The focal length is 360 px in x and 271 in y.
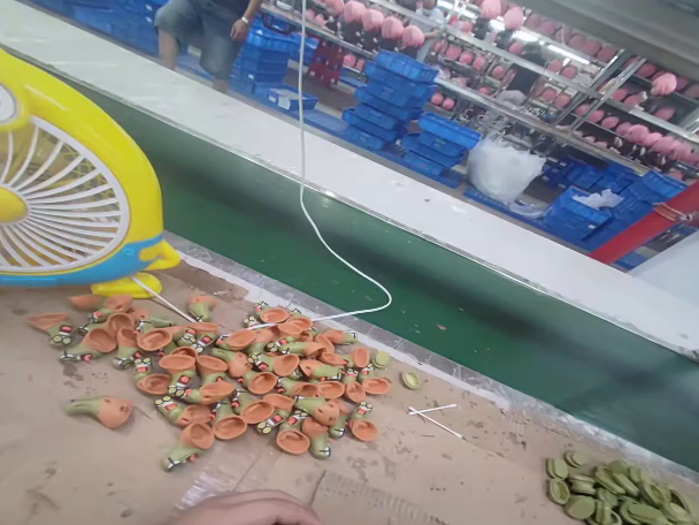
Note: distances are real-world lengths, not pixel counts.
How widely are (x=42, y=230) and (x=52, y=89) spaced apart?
0.466ft

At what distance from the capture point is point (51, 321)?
34.3cm

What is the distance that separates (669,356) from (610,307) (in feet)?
0.606

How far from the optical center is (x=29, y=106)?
0.271 m

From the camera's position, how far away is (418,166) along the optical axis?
3545 millimetres

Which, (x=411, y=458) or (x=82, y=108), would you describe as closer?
(x=82, y=108)

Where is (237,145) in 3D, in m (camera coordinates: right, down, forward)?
(-0.270, -0.351, 0.949)

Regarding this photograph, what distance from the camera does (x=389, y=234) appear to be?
31.71 inches

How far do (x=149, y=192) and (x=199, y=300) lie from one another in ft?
0.526

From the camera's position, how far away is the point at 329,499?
0.277 m

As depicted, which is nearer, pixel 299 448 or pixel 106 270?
pixel 299 448

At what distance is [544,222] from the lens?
3708 millimetres

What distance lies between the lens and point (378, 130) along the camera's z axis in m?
3.490

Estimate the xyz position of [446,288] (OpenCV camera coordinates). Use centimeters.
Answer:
(18.3, 7.3, 69.8)

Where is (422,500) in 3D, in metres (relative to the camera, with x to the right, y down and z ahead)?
(0.075, 0.315, 0.305)

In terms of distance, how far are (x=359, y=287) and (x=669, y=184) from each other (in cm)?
378.0

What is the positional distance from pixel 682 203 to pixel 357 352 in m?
1.905

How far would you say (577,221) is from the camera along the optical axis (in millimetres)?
3606

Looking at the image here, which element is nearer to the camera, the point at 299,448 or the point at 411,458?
the point at 299,448

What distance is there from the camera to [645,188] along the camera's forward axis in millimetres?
3545

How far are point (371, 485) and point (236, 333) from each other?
252mm
